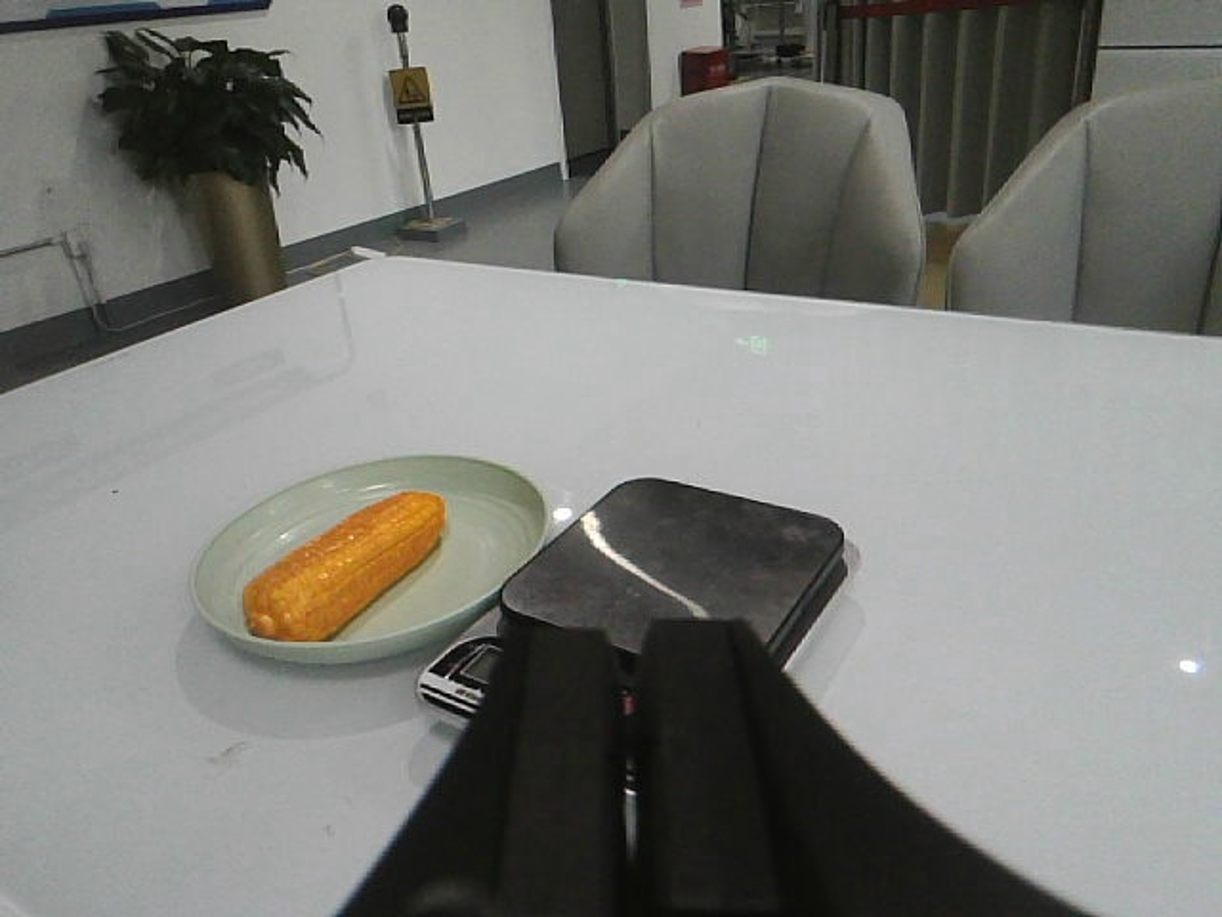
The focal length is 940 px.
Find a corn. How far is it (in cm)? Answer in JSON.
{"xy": [302, 600], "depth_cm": 46.3}
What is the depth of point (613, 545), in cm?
48.2
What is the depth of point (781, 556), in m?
0.46
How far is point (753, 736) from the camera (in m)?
0.09
